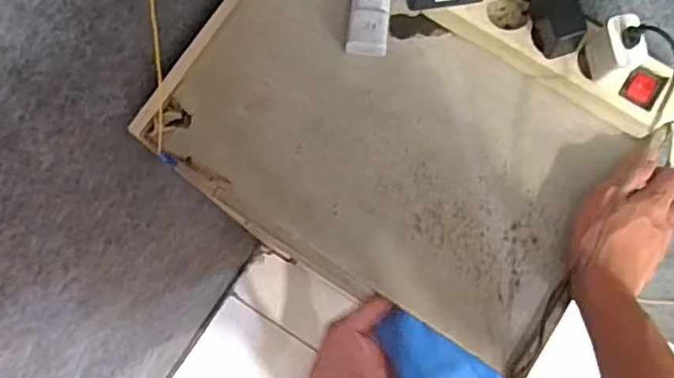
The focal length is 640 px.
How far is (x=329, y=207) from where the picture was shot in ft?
1.81

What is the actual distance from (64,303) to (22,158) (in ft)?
0.86

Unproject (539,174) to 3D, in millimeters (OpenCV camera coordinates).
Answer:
(174, -12, 547)

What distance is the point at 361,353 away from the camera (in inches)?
21.39

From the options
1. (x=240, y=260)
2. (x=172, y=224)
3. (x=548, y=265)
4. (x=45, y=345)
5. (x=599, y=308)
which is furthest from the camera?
(x=240, y=260)

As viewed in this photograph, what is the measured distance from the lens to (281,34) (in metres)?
0.58

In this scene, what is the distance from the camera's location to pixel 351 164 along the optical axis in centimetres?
56.0

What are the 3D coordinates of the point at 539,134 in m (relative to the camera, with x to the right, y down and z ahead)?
(0.176, -0.048, 0.552)

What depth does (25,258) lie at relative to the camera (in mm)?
559

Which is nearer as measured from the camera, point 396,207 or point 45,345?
point 396,207

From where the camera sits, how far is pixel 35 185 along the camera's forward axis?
509 millimetres

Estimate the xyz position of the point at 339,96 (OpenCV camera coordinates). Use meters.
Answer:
(0.002, -0.083, 0.568)

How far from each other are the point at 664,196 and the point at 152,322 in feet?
2.55

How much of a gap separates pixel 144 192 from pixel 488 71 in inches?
15.36

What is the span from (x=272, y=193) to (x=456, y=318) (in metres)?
0.19

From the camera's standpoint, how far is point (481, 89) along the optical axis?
0.57m

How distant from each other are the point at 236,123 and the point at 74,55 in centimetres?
15.9

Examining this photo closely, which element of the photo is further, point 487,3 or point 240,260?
point 240,260

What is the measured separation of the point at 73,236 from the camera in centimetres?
61.4

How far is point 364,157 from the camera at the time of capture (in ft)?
1.84

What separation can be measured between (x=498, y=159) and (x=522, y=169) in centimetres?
2.2

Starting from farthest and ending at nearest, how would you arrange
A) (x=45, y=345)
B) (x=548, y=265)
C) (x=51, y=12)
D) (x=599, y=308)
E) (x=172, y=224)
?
(x=172, y=224) > (x=45, y=345) > (x=548, y=265) > (x=599, y=308) > (x=51, y=12)

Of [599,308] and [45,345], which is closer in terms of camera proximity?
[599,308]
